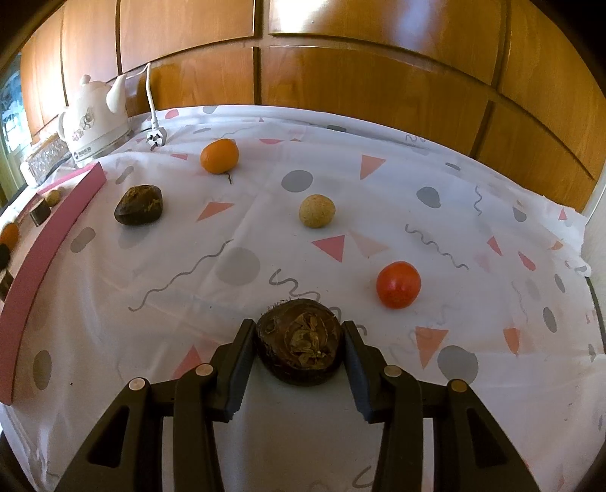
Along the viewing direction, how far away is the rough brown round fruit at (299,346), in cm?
about 9.4 centimeters

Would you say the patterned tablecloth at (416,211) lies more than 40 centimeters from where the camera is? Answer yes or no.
no

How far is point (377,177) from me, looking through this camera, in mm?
about 213 millimeters

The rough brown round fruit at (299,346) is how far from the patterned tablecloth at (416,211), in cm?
about 17.1 centimeters

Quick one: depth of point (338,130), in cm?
about 31.7 centimeters

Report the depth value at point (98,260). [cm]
about 13.6 centimeters

